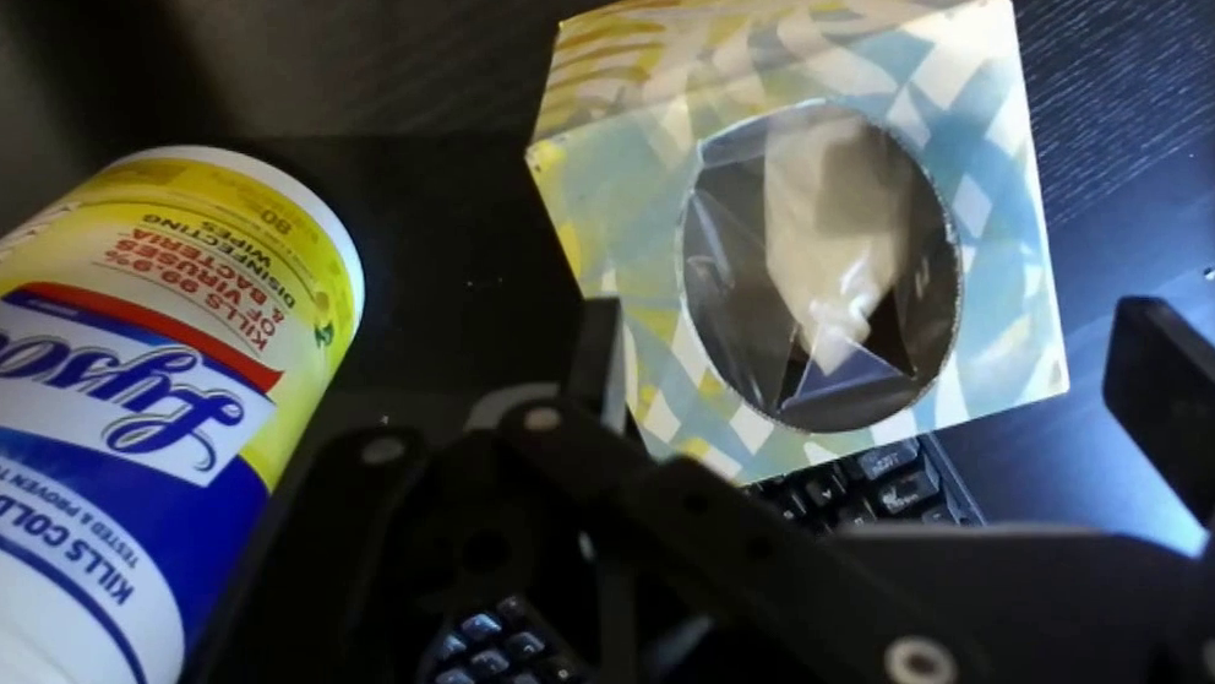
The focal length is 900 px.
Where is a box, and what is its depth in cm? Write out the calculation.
Position in the image: (837, 42)
Edge pixels: (573, 272), (1030, 137)
Size in pixels = sqrt((1030 - 573)^2 + (272 - 137)^2) = 477 px
True size: about 11.1 cm
Depth = focal length * true size / size in pixels = 900 * 11.1 / 477 = 20.9 cm
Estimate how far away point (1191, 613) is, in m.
0.07
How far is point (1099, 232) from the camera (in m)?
0.37
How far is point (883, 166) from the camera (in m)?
0.21
